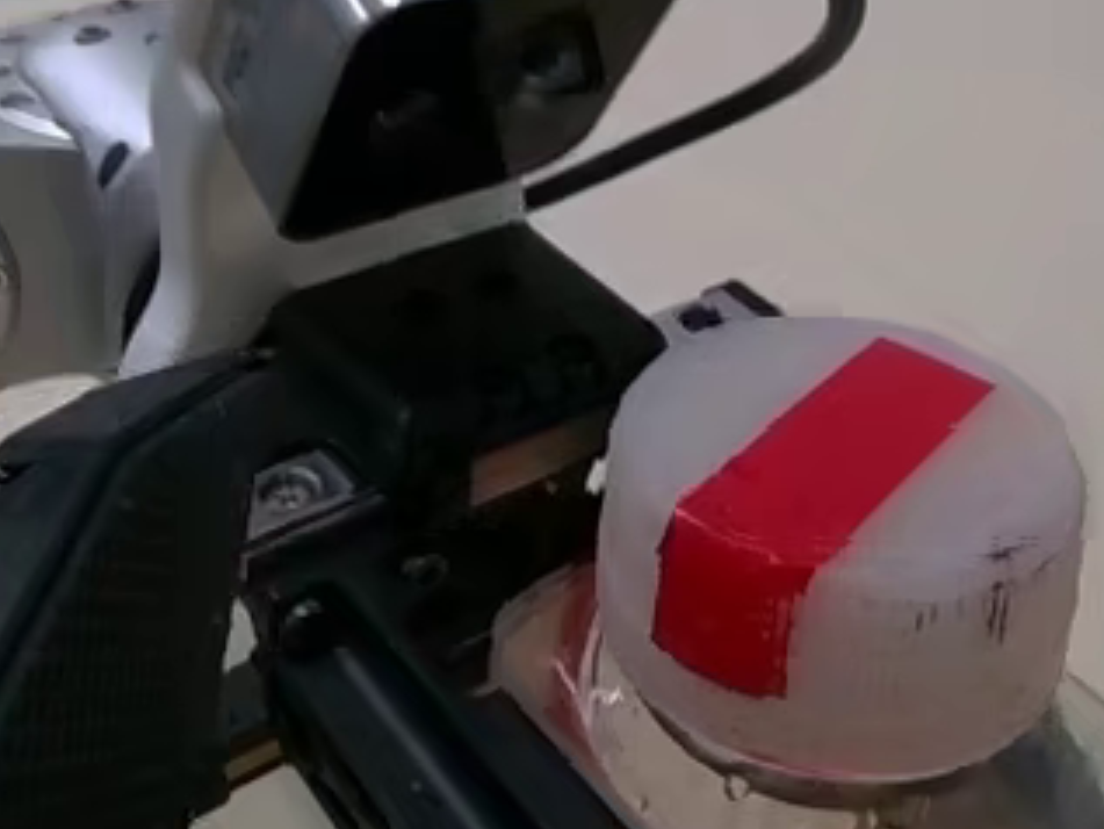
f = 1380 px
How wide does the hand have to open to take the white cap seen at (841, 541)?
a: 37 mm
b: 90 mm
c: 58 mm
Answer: a
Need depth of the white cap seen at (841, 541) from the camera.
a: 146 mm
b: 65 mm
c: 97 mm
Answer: c
